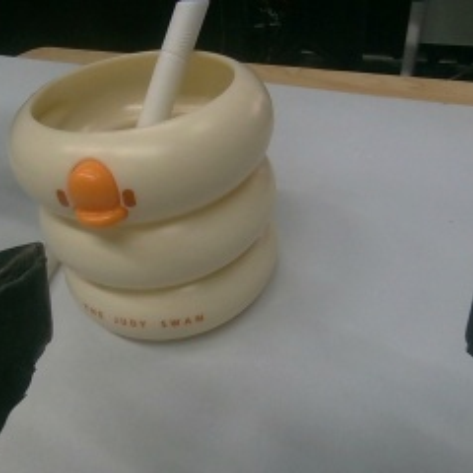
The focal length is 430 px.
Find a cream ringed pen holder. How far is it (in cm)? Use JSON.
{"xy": [154, 194], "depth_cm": 13.4}
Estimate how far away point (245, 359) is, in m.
0.18
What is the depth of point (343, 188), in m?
0.26
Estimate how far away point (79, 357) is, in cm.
19.1
